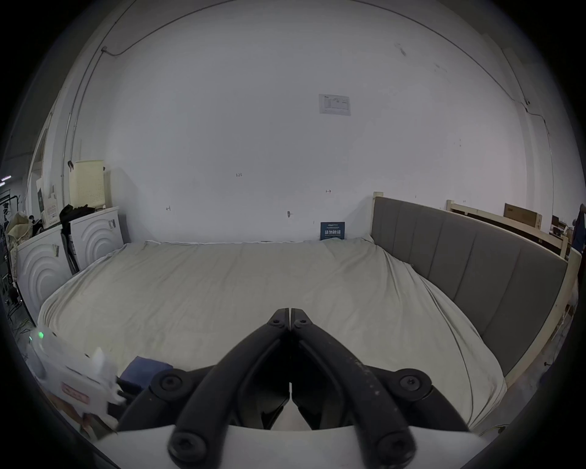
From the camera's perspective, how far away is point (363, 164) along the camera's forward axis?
1.093m

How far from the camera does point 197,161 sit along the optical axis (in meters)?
1.072

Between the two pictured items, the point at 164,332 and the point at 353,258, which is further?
the point at 353,258

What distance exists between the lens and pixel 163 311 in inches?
17.28

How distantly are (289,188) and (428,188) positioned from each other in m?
1.155

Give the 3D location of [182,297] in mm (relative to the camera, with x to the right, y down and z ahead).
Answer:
(-406, 229, 523)

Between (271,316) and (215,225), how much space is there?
94.3cm

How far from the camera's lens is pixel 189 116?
0.960 meters

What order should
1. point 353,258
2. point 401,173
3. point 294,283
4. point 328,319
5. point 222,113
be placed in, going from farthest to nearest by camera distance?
point 401,173, point 222,113, point 353,258, point 294,283, point 328,319

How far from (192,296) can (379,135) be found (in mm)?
1458

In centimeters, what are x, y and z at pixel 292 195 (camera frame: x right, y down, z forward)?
(-0.5, -26.9, 115.6)

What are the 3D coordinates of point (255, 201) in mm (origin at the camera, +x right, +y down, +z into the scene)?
(-260, -232, 1164)

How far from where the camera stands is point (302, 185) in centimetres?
113.8

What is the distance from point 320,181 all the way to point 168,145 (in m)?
1.224

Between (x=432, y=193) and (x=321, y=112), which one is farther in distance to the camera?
(x=432, y=193)

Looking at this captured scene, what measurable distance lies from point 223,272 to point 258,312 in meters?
0.320

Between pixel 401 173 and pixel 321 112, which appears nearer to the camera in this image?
pixel 321 112

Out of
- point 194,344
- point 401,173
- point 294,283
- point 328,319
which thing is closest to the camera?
point 194,344

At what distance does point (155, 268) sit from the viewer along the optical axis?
2.340ft

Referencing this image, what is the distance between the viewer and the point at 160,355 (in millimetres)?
286

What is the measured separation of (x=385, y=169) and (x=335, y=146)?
406 millimetres

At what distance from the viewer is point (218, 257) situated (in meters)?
0.892

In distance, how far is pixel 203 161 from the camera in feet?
3.526
